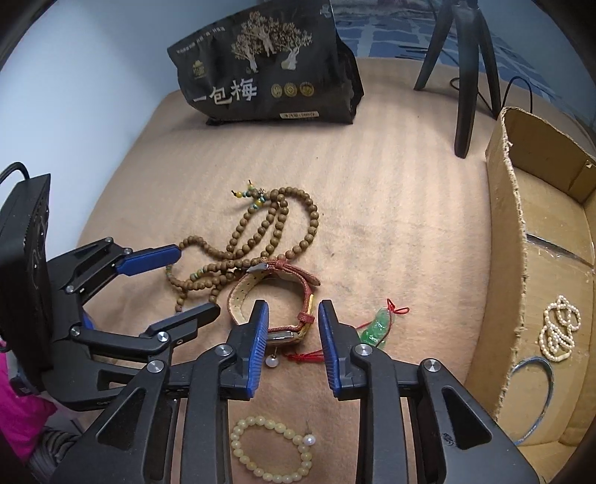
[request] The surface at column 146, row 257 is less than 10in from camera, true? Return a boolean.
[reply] True
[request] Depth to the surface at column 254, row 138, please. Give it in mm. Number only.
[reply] 248
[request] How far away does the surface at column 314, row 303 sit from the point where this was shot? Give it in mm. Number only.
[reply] 147
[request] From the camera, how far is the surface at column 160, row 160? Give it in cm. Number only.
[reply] 30.6
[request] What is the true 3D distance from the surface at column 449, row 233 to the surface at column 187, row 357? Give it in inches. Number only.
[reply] 8.9
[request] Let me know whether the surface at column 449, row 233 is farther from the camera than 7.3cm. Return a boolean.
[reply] True
